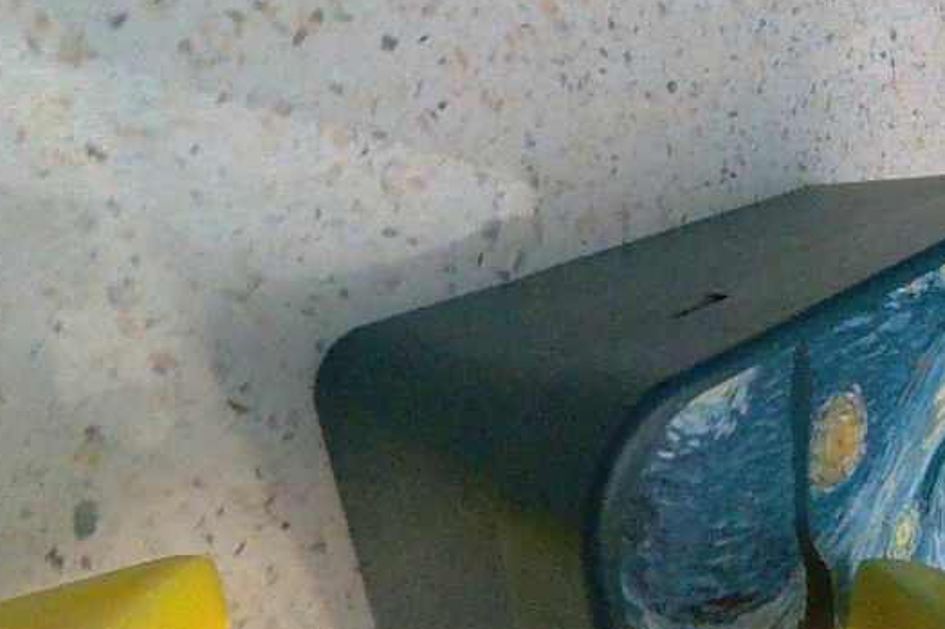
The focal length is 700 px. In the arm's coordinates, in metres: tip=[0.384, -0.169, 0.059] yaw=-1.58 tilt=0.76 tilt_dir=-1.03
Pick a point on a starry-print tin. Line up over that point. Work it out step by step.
Starry-print tin: at (487, 429)
Where the gripper would land: (530, 595)
Offset right in the image ≈ -0.010 m
Offset up in the image ≈ 0.025 m
Image right, in the arm's axes = (cos(yaw), sin(yaw)) = (cos(-1.58), sin(-1.58)) = (-0.009, -1.000)
Image up, in the arm's axes = (-sin(yaw), cos(yaw)) = (1.000, -0.009)
Move = offset right × image right + offset up × image up = -0.010 × (-0.009, -1.000) + 0.025 × (1.000, -0.009) = (0.025, 0.010) m
Target = tip + move = (0.384, -0.169) + (0.025, 0.010) = (0.409, -0.159) m
Distance to move = √(0.025² + 0.010²) = 0.027 m
Lined up already (within 0.02 m)? 0.027 ≥ 0.02, so no
